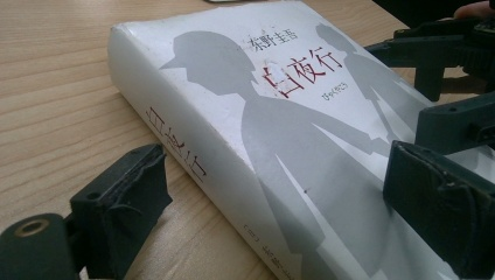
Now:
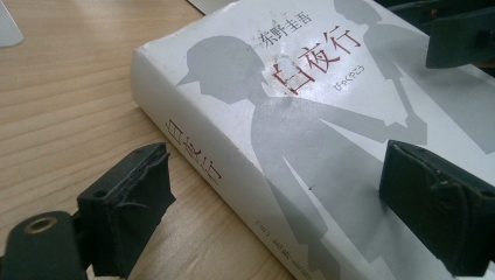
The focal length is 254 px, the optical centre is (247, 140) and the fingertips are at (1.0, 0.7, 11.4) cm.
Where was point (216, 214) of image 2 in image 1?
[200, 214]
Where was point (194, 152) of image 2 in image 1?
[177, 145]
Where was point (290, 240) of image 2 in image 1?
[281, 249]
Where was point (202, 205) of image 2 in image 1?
[185, 204]
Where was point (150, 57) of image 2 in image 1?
[130, 36]
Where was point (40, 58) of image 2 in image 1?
[7, 34]
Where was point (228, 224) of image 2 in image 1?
[213, 226]
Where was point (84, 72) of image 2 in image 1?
[59, 52]
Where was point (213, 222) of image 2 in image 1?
[196, 223]
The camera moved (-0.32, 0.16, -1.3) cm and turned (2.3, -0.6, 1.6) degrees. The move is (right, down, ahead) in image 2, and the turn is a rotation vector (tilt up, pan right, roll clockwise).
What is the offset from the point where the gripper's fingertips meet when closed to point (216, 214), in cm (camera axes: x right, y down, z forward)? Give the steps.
Match in image 1: (200, 214)
Lens distortion: small
Without the rotation = (200, 214) rotated by (-2.3, 0.6, -1.6) degrees = (204, 226)
Disparity in x = 204 − 216 = -12 px
Pixels from centre = 204 − 247 = -43 px
Depth = (focal length × move right − pixels from centre × move ahead) / disparity = (254 × (-0.32) − (-43) × (-1.3)) / (-12) = (-81.28 − 55.9) / (-12) = -137.18 / (-12) = 11.4 cm
Right of the camera = (x − centre x) × depth / focal length = (216 − 247) × 11.4 / 254 = -1.4 cm
Down from the camera = (y − centre y) × depth / focal length = (214 − 140) × 11.4 / 254 = 3.3 cm
Offset = (right, down, depth) − fingertips = (-1.4, 3.3, 11.4) − (1.0, 0.7, 11.4) = (-2.4, 2.6, 0.0) cm
Between the fingers? no
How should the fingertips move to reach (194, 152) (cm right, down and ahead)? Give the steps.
Match in image 1: (177, 145)
Lens distortion: small
Without the rotation = (177, 145) rotated by (-2.3, 0.6, -1.6) degrees = (180, 157)
Disparity in x = 180 − 194 = -14 px
Pixels from centre = 180 − 247 = -67 px
Depth = (focal length × move right − pixels from centre × move ahead) / disparity = (254 × (-0.32) − (-67) × (-1.3)) / (-14) = (-81.28 − 87.1) / (-14) = -168.38 / (-14) = 12.0 cm
Right of the camera = (x − centre x) × depth / focal length = (194 − 247) × 12.0 / 254 = -2.5 cm
Down from the camera = (y − centre y) × depth / focal length = (152 − 140) × 12.0 / 254 = 0.6 cm
Offset = (right, down, depth) − fingertips = (-2.5, 0.6, 12.0) − (1.0, 0.7, 11.4) = (-3.5, -0.1, 0.6) cm
Between the fingers? maybe
